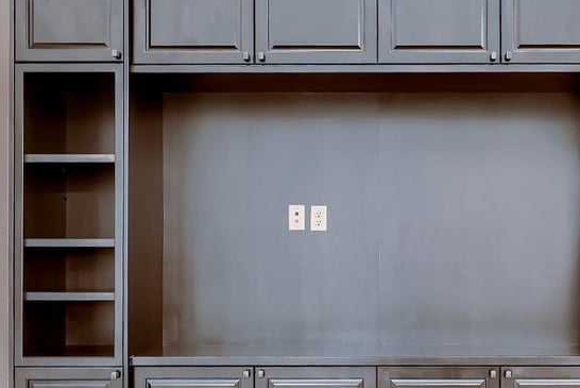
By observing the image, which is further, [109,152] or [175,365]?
[109,152]

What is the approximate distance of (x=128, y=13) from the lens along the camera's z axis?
2963mm

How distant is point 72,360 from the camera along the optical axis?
290 cm

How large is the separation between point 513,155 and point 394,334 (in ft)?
3.11

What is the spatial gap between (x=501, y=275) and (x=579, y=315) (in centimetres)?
38

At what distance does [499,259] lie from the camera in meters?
3.14

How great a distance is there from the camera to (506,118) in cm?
319

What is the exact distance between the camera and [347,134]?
3281 mm

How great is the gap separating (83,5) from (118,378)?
142 cm

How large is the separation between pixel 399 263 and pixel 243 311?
73 centimetres

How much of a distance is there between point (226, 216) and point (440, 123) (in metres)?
1.03

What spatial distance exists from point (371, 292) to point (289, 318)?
38 centimetres

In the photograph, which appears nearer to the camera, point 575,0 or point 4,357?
point 575,0

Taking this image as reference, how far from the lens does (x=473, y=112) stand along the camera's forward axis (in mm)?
3212

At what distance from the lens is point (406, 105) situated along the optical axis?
326 cm

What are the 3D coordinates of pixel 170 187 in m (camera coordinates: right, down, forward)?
(-0.52, -0.02, 3.39)

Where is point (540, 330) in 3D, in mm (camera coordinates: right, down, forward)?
(1098, 596, 3089)

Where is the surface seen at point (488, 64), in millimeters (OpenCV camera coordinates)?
(768, -500, 2816)

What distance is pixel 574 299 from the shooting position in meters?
3.07

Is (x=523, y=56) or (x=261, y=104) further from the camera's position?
(x=261, y=104)

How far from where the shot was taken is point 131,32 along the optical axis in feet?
9.78
